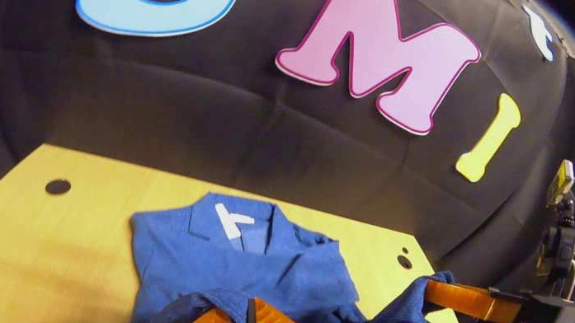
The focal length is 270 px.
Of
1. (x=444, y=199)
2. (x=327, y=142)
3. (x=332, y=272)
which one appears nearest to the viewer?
(x=332, y=272)

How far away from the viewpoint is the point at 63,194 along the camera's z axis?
35.7 cm

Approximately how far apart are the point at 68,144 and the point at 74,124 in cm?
7.1

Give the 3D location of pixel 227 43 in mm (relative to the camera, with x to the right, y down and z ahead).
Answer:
(-90, -235, 404)

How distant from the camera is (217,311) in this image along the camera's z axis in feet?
0.35

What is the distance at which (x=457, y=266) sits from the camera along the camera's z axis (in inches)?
30.96

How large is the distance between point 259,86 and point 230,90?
5.2 centimetres

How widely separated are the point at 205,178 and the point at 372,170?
1.223ft

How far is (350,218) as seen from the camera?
26.35 inches

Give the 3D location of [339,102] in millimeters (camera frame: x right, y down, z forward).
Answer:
(99, -127, 479)

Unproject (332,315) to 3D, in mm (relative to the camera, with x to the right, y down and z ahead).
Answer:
(81, 264, 340)

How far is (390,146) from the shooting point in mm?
532

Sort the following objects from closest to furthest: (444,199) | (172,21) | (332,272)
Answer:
(172,21) → (332,272) → (444,199)

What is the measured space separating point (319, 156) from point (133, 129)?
1.287 ft

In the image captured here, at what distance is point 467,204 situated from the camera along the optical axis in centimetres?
64.7

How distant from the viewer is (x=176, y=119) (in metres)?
0.48

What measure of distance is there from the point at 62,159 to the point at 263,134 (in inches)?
18.15

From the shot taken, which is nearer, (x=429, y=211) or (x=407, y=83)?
(x=407, y=83)

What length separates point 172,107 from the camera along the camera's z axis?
0.46 m

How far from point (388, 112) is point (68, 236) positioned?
61.9 centimetres

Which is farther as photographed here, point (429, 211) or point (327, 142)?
point (429, 211)

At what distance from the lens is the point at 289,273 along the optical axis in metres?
0.39
